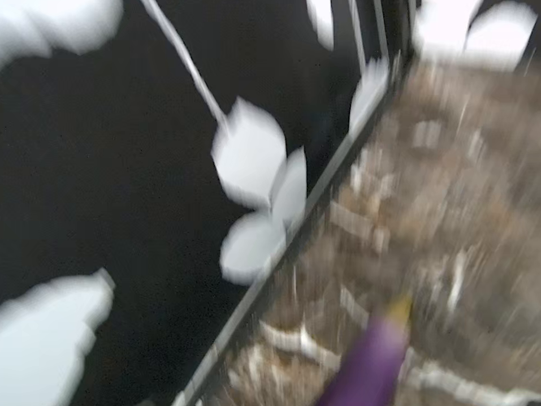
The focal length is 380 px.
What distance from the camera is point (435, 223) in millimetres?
311

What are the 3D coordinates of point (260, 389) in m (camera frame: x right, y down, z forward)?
(-0.005, 0.131, 0.289)

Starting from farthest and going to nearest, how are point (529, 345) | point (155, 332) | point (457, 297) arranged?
point (155, 332) > point (457, 297) > point (529, 345)

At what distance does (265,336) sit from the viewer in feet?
1.021

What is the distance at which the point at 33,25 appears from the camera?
21.6 centimetres

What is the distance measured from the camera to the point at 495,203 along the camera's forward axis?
0.300m

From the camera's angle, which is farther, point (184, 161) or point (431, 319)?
point (184, 161)

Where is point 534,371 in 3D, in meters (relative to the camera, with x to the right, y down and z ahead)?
(0.175, 0.105, 0.224)

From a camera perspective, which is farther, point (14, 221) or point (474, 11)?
point (474, 11)

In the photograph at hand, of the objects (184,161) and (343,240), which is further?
(343,240)

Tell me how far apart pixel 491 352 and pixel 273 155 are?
249mm

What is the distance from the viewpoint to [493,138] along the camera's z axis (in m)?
0.338

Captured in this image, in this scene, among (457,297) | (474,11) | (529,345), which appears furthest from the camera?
(474,11)

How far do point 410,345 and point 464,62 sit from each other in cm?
31.6

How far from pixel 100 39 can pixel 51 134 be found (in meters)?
0.058

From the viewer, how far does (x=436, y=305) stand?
0.274 metres

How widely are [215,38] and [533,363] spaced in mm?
312

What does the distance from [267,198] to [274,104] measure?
0.088 m

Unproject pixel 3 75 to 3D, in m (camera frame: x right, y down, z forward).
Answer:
(-0.128, -0.058, 0.214)

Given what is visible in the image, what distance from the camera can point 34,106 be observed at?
0.741 feet

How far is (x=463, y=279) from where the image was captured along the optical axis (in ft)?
0.904

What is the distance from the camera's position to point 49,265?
10.04 inches
